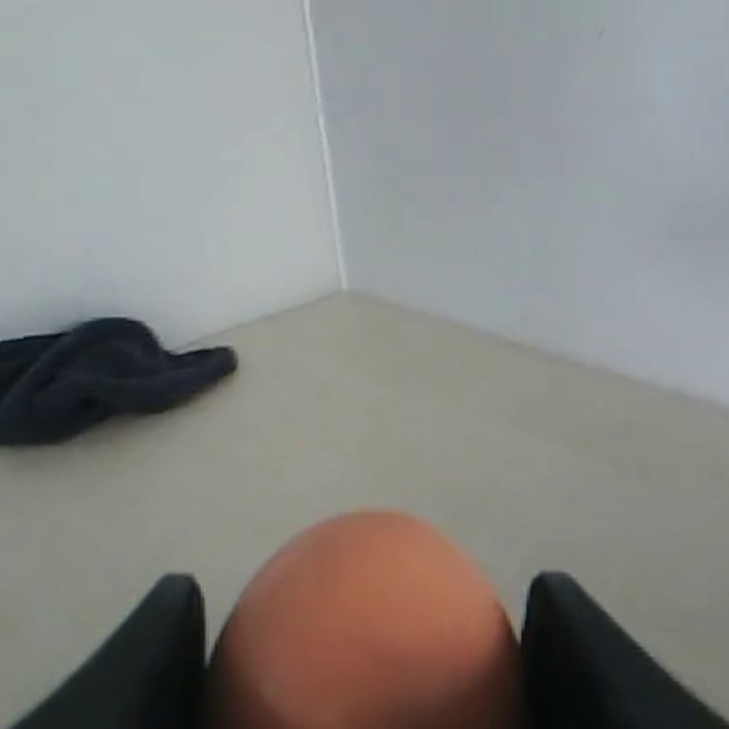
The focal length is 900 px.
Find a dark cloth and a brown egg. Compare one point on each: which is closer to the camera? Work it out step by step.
Dark cloth: at (84, 378), depth ≈ 63.6 cm
Brown egg: at (359, 700), depth ≈ 9.2 cm
Comparison: 9.2 < 63.6
Closer to the camera: brown egg
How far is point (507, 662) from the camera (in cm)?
10.4
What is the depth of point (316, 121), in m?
0.810
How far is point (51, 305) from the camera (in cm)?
70.3
